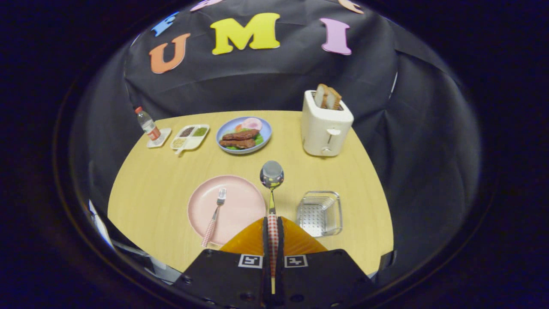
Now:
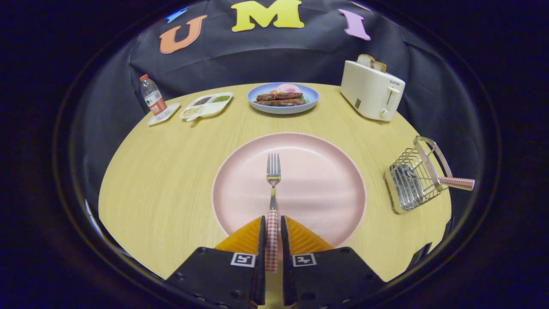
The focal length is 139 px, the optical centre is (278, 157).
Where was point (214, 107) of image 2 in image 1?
[194, 142]
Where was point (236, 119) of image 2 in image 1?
[207, 155]
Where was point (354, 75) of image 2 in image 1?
[307, 111]
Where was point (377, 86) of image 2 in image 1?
[317, 128]
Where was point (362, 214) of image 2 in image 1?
hidden
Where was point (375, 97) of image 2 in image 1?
[316, 138]
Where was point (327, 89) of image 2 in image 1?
[291, 119]
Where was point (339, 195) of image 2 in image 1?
[252, 218]
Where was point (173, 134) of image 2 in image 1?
[167, 161]
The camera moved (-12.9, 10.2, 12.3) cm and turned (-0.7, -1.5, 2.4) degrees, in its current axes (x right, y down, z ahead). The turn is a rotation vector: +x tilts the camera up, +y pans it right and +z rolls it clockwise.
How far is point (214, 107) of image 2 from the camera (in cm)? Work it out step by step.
Same point in image 1: (194, 142)
Lens distortion: too large to triangulate
Estimated depth ~ 33.5 cm
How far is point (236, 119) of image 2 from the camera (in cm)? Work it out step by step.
Same point in image 1: (207, 155)
Lens distortion: too large to triangulate
Estimated depth ~ 31.6 cm
